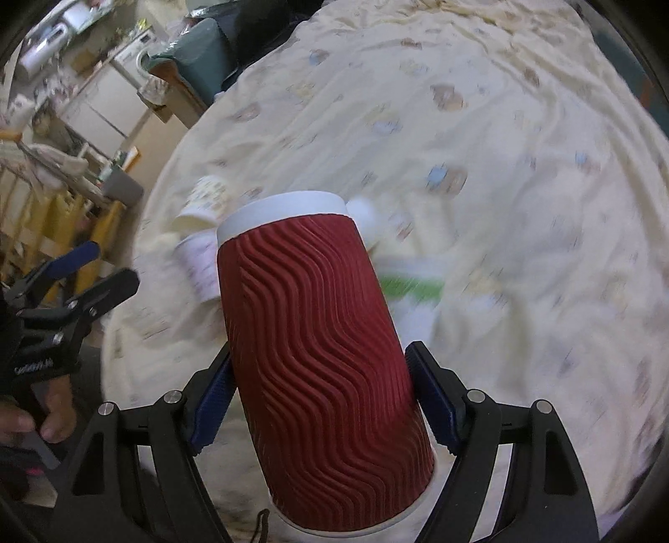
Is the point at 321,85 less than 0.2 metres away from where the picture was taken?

No.

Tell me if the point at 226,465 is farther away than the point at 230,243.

Yes.

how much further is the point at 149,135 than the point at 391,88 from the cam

1.202 metres.

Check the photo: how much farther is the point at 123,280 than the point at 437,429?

0.057 metres.

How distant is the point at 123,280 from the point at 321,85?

0.442 metres.

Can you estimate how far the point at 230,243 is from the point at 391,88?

0.412 metres.

